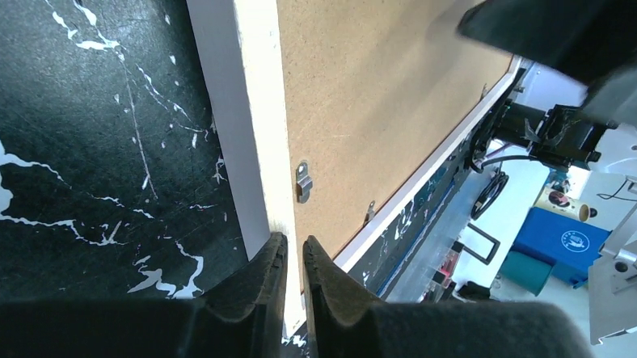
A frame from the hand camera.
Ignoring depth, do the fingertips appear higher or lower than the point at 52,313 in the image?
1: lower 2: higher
2
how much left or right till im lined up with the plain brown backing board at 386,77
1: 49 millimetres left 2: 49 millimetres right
2
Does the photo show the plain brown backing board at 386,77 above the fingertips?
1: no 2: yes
2
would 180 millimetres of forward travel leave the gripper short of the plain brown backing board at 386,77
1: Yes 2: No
2
